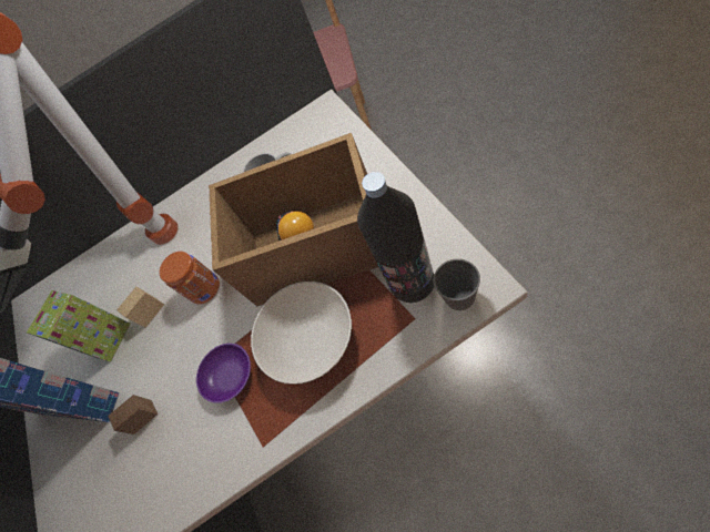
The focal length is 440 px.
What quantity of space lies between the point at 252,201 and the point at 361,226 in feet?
1.19

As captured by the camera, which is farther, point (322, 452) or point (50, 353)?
point (322, 452)

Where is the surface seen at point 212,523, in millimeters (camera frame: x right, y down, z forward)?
(-424, 767, 1316)

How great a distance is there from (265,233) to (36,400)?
51.6 cm

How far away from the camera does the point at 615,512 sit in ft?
4.28

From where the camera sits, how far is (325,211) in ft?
3.21

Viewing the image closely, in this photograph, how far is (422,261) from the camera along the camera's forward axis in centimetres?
71.9

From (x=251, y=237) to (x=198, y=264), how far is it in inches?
5.25

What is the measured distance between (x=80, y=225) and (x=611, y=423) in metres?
1.64

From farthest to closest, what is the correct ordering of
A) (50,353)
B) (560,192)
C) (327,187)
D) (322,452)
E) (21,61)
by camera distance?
(560,192) → (322,452) → (50,353) → (327,187) → (21,61)

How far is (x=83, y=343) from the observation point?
34.94 inches

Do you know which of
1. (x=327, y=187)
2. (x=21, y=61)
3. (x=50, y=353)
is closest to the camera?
(x=21, y=61)

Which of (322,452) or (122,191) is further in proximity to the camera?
(322,452)

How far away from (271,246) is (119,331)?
1.497ft

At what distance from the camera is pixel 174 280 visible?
864 mm

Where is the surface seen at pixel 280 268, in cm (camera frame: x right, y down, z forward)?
(-13.7, 0.5, 81.2)

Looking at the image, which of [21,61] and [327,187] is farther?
[327,187]

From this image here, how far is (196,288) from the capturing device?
0.90m

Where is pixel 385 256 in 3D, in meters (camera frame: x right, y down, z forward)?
(0.046, -0.014, 0.673)

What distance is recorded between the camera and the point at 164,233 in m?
1.04

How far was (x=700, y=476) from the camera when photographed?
1.29m

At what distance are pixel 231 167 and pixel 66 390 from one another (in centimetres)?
61.7

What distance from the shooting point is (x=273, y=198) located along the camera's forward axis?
927 millimetres
